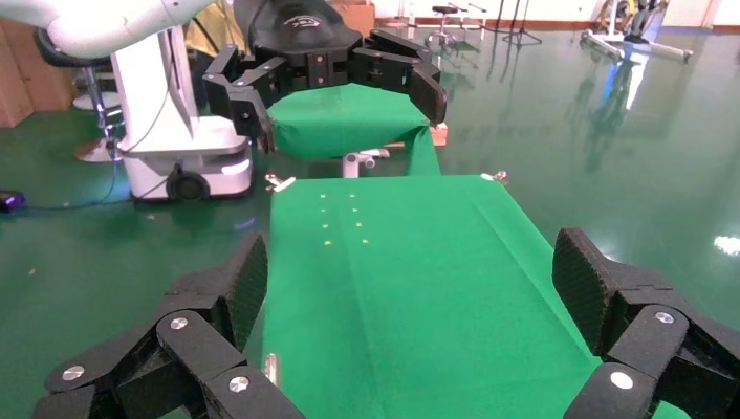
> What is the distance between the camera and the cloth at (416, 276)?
2.7 feet
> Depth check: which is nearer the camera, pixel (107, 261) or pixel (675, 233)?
Pixel (107, 261)
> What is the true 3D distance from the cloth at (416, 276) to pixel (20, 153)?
7.9 feet
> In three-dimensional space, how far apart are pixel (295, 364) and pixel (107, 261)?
4.0 feet
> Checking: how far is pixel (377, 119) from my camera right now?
4.6 feet
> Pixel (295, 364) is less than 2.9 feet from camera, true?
Yes
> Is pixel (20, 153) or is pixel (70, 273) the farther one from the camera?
Pixel (20, 153)
